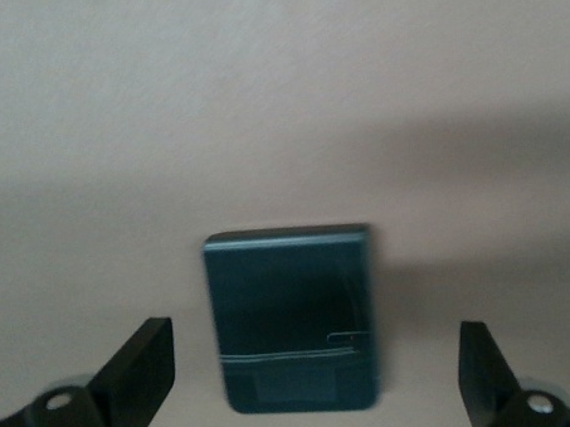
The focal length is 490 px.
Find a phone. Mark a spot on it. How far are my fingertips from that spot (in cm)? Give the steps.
Where the fingertips would meet: pixel (320, 333), depth ~ 16.4 cm
Phone: pixel (290, 311), depth ~ 21.1 cm
Ahead = object depth - fingertip depth = 21.1 - 16.4 = 4.7 cm
Right of the fingertips ~ -1.7 cm
Down from the fingertips ~ 0.8 cm
Distance = sqrt(ahead**2 + right**2 + down**2) = sqrt(4.7**2 + (-1.7)**2 + 0.8**2) = 5.1 cm
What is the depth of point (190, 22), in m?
0.21
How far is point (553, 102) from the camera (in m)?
0.20
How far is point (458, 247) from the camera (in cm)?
21.6
